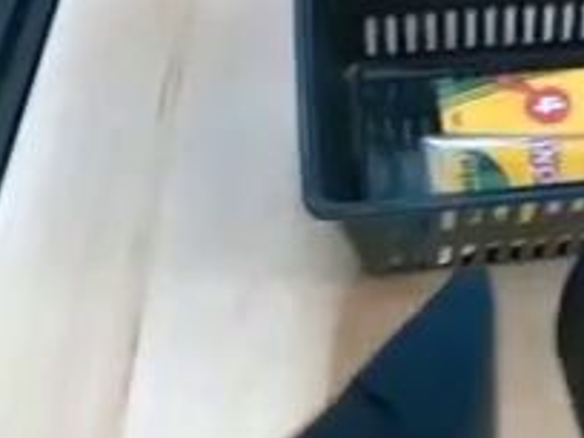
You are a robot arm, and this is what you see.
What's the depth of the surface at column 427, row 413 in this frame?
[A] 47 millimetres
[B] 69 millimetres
B
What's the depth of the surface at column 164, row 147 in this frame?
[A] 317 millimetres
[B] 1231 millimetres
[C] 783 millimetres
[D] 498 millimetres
A
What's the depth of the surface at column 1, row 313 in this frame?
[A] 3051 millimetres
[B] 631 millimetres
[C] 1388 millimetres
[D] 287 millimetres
D
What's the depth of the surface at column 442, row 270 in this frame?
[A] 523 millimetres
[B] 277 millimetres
B
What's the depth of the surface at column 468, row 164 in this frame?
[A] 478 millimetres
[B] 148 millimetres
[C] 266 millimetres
C
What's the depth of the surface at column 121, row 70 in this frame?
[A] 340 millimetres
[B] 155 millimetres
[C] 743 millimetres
A
